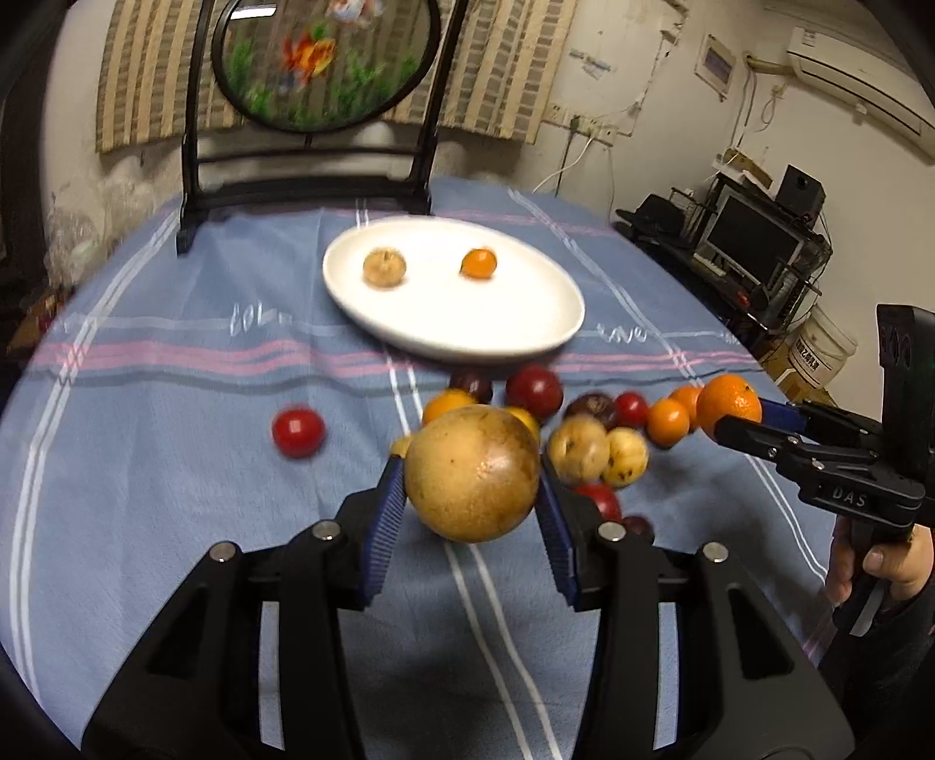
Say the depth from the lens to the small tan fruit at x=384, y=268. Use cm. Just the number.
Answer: 31.6
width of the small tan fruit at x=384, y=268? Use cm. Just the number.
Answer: 4.2
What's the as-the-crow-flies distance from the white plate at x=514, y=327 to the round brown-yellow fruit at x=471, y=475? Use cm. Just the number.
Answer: 24.5
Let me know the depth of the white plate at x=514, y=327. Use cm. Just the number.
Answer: 33.4
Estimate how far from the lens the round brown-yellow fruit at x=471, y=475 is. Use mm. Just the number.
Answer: 104
